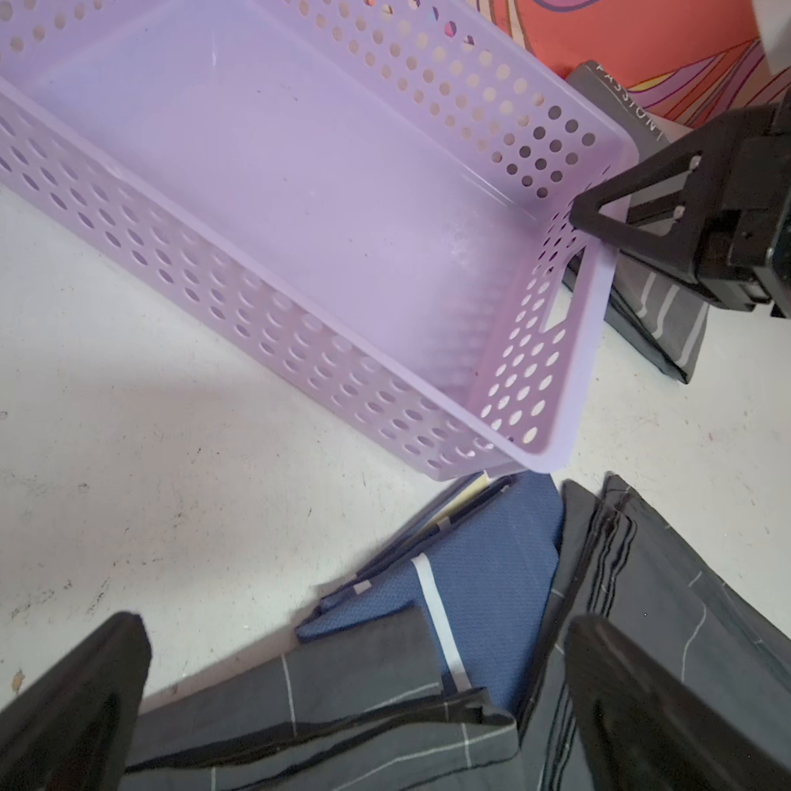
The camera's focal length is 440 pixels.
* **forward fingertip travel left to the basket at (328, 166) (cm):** 28
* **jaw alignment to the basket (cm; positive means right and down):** [-2, -8]
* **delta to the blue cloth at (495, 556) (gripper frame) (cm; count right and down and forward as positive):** [+8, +10, +12]
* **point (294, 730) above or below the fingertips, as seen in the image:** below
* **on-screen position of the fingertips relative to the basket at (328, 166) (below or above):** below
